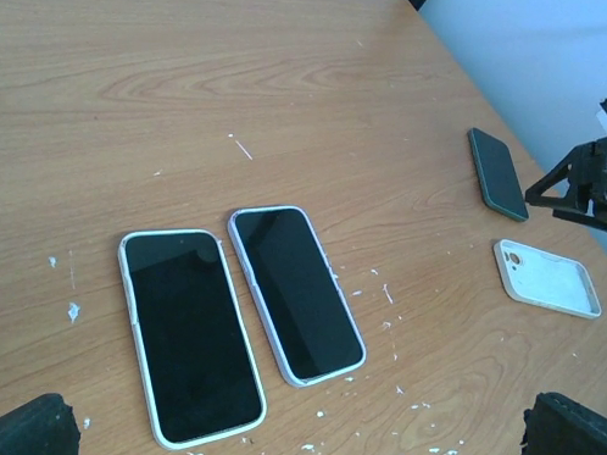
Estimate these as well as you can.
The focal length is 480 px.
end effector tip to the white phone case at (293, 381) distance: 10.1 inches
